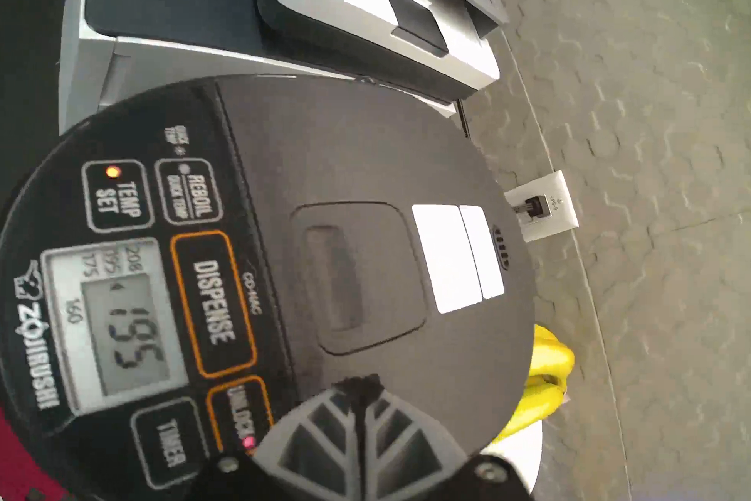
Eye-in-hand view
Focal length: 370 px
### Can you estimate how wide the orange-outlined DISPENSE button seen at (216,313) actually is (cm)? Tell me briefly.
The real width of the orange-outlined DISPENSE button seen at (216,313) is roughly 2 centimeters.

### real length of the orange-outlined DISPENSE button seen at (216,313) (cm)? Tell me briefly.
A ruler laid along the orange-outlined DISPENSE button seen at (216,313) would read about 4 centimeters.

### how far away is the orange-outlined DISPENSE button seen at (216,313) from the camera in this shot
[cm] Tell me briefly.
The orange-outlined DISPENSE button seen at (216,313) appears at a camera distance of 11 centimeters.

